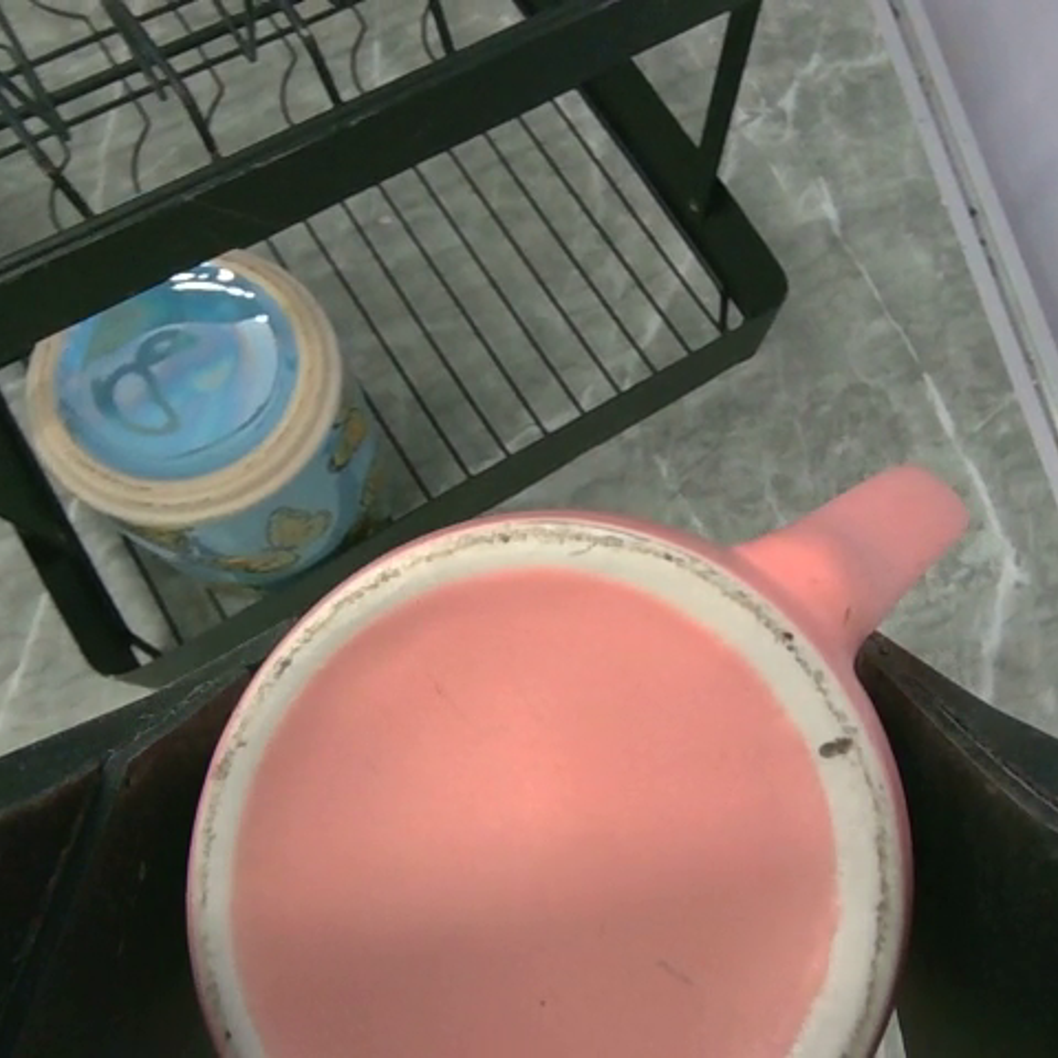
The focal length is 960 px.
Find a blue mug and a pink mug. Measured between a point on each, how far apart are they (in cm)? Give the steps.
Blue mug: pixel (199, 419), depth: about 25.3 cm
Pink mug: pixel (549, 843), depth: about 7.9 cm
Gap in the image plane: about 11.8 cm
Depth gap = 25.3 - 7.9 = 17.4 cm
Straight-line distance = sqrt(gap in the image plane^2 + depth gap^2) = sqrt(11.8^2 + 17.4^2) = 21.0 cm
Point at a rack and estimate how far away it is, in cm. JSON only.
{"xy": [433, 144], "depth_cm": 18.1}
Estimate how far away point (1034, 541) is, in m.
0.419
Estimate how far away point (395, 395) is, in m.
0.408
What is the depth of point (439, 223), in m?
0.432
